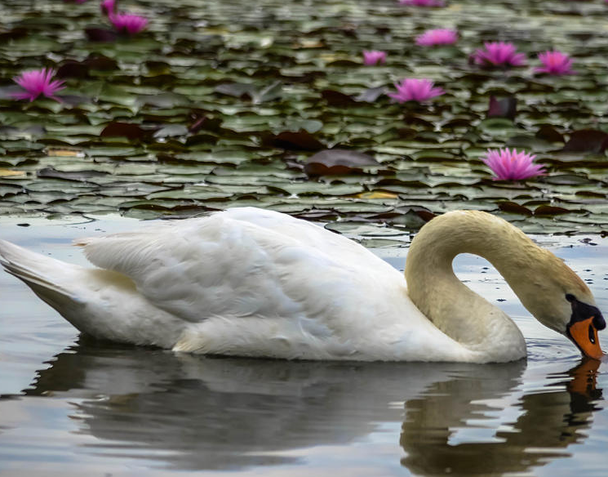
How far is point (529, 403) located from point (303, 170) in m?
5.69

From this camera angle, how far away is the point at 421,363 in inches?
377

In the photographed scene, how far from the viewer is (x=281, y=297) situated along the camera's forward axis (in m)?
9.49

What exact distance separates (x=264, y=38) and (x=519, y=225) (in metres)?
11.0

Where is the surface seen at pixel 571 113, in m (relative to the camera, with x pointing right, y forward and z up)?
(1.80, 17.40, 0.84)

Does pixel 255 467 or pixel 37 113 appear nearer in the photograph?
pixel 255 467

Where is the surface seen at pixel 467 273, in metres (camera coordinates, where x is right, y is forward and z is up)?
(0.74, 11.77, -0.16)

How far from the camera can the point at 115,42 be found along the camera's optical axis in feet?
72.9

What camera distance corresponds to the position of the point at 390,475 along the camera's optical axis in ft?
23.5

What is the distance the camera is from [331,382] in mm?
9056

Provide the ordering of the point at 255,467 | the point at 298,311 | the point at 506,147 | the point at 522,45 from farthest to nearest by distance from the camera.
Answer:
the point at 522,45 > the point at 506,147 > the point at 298,311 > the point at 255,467

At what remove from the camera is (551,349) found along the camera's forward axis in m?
10.1

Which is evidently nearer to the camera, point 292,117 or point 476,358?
point 476,358

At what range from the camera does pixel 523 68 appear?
21.8 meters

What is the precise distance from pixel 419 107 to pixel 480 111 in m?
0.42

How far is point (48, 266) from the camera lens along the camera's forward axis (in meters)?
10.0

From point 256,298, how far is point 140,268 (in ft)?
1.87

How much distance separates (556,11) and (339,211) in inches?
617

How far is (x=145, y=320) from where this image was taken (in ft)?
32.3

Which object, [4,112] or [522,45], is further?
[522,45]

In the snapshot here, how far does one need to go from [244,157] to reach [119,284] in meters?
4.56

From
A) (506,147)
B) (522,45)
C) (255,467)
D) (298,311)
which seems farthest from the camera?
(522,45)

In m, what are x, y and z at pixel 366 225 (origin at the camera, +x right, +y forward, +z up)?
(0.30, 12.49, 0.06)
